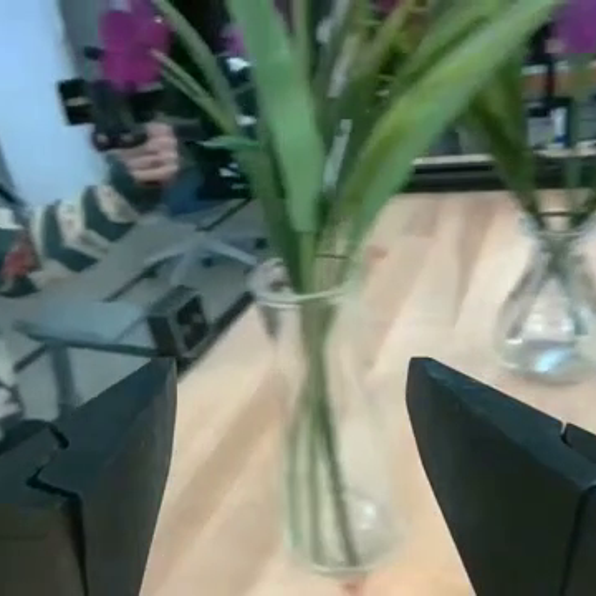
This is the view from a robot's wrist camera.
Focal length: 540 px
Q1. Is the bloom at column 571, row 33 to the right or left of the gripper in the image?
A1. right

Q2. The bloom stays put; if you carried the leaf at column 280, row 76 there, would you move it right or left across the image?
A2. right

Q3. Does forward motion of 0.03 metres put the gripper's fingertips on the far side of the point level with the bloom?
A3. nope

